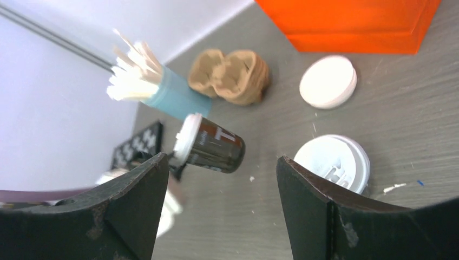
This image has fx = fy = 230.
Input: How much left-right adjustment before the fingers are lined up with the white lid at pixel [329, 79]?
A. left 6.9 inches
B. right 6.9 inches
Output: B.
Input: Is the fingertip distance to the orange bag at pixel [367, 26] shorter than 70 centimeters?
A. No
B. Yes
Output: B.
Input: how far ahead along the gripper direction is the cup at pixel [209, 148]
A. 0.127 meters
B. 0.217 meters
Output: A.
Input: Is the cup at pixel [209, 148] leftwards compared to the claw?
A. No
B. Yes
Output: B.
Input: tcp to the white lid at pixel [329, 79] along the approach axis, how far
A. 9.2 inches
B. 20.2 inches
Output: A.
